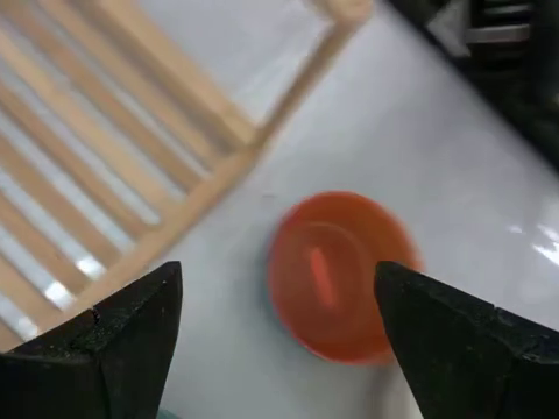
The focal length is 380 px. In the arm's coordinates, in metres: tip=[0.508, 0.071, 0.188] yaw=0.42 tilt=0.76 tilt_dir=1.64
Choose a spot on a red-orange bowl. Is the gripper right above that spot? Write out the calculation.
Red-orange bowl: pixel (342, 274)
Spot straight below the gripper: (184, 323)
Gap right in the image ≈ 0.126 m
Gap up in the image ≈ 0.040 m
Image right, in the arm's axes = (cos(yaw), sin(yaw)) = (cos(0.42), sin(0.42)) = (0.913, 0.408)
Image up, in the arm's axes = (-sin(yaw), cos(yaw)) = (-0.408, 0.913)
Move = gap right × image right + gap up × image up = 0.126 × (0.913, 0.408) + 0.040 × (-0.408, 0.913) = (0.099, 0.088) m
Target = tip + move = (0.508, 0.071) + (0.099, 0.088) = (0.607, 0.159) m
Length of the move = √(0.099² + 0.088²) = 0.132 m
Lined up (within 0.02 m)? 0.132 ≥ 0.02, so no
